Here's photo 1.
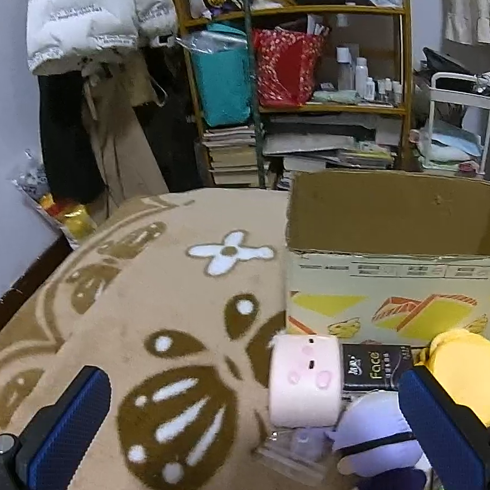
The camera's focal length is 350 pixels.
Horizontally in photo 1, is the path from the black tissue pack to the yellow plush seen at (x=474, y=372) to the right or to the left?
right
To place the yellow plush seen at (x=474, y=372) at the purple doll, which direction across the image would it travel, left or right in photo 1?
left
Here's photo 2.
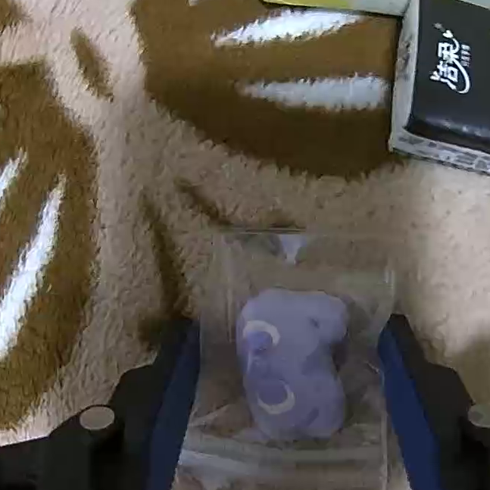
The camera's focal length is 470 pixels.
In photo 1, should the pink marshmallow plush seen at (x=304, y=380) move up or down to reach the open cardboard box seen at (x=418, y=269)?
up
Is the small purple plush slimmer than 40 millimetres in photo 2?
yes
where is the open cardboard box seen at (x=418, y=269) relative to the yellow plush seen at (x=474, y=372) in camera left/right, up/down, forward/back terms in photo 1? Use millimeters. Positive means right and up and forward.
-57, 83, 4
